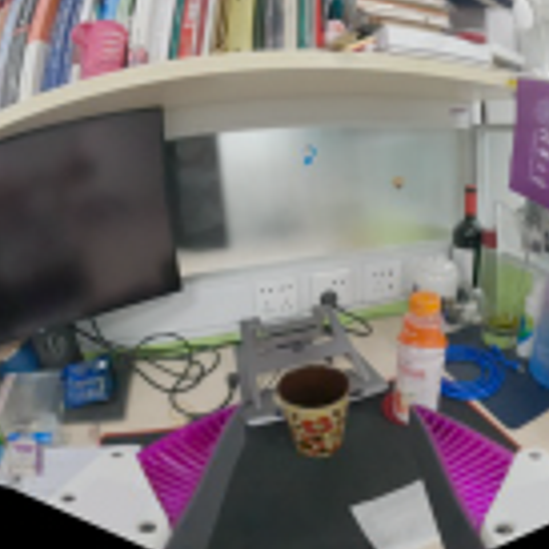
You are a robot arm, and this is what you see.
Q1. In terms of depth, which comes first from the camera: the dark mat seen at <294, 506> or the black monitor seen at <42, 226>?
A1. the dark mat

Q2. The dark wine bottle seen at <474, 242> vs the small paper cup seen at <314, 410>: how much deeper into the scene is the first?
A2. approximately 28.4 centimeters

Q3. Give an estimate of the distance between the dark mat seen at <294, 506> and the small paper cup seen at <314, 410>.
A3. approximately 12.5 centimeters

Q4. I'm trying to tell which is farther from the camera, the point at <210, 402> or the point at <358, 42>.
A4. the point at <210, 402>

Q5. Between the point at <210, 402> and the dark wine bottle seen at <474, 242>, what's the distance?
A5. approximately 60.8 centimeters

